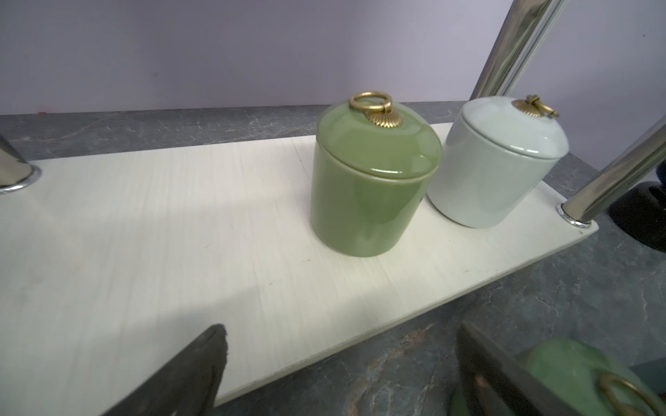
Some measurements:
Question: Estimate the left/right move needed to align the gripper with the metal post at (x=600, y=187). (Unit: inches)
Answer: Right by 9.4 inches

Question: Please report the up or down distance, in the wrist camera image, between the gripper's pointing line and the glossy green ceramic canister at (x=378, y=148). (Unit: inches)
Answer: Up by 2.3 inches

Question: In the direction the gripper is pointing, how far off is the metal post at (x=600, y=187)? (Unit: inches)
Answer: About 5.2 inches

